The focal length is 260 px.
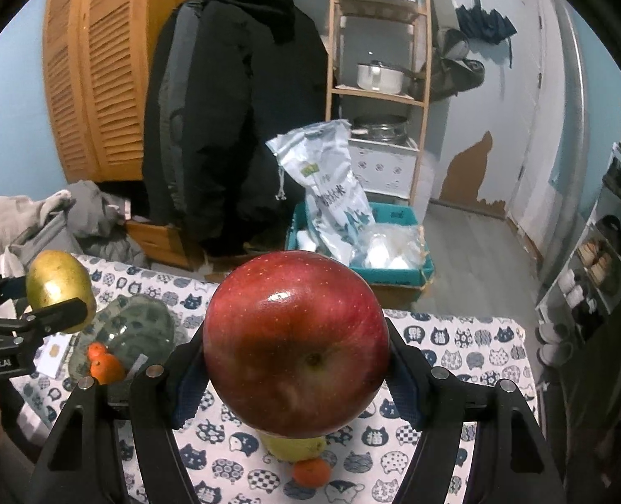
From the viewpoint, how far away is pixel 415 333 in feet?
1.31

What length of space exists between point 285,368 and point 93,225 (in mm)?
1015

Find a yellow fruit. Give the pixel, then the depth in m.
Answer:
(295,448), 0.227 m

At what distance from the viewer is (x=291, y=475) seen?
236mm

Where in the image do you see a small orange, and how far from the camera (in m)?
(312, 473), 0.216 m

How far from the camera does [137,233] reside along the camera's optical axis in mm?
924

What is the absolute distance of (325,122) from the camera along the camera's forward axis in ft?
1.83

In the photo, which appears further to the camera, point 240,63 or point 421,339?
point 240,63

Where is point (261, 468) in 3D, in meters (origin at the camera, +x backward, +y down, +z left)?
(-0.240, 0.283, 0.059)

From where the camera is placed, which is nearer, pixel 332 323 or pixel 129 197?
pixel 332 323

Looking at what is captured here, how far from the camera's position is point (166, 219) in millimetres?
708

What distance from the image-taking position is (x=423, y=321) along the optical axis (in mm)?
410

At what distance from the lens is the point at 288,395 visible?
76 mm

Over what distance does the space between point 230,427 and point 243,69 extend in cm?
71.5

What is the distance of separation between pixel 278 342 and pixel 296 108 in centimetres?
66.2

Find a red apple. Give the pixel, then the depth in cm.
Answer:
(298, 344), 7.8 cm

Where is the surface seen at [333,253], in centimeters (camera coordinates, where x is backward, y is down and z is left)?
(-61.4, 0.3, -5.6)

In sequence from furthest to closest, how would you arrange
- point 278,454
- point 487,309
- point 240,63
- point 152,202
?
point 487,309 → point 152,202 → point 240,63 → point 278,454

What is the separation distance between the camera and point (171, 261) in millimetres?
979

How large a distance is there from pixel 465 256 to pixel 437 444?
1385 millimetres
